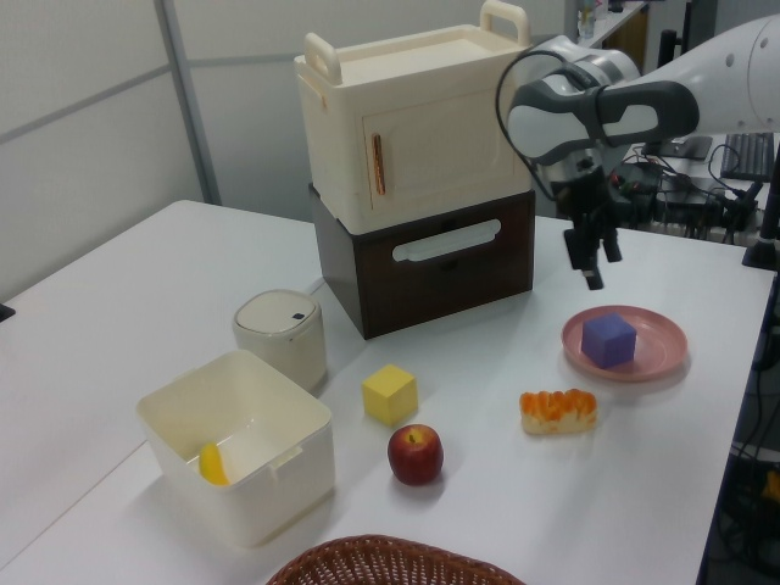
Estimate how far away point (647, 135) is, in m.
0.775
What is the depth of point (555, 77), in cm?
89.1
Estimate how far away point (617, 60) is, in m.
0.906
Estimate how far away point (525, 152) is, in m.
0.908
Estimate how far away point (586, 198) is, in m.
1.027
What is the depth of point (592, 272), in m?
1.051
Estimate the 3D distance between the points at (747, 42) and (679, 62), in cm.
6.7
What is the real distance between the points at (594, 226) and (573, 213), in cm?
3.8
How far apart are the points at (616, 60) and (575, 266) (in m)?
0.281
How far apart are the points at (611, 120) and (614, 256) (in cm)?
37.7
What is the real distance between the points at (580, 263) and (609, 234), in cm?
11.6
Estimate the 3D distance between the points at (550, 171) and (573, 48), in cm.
16.4
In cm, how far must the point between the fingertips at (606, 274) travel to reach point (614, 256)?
4.4
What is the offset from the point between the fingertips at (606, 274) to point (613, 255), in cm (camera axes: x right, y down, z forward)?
1.9, -3.0, 2.7
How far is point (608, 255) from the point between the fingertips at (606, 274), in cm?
4.5
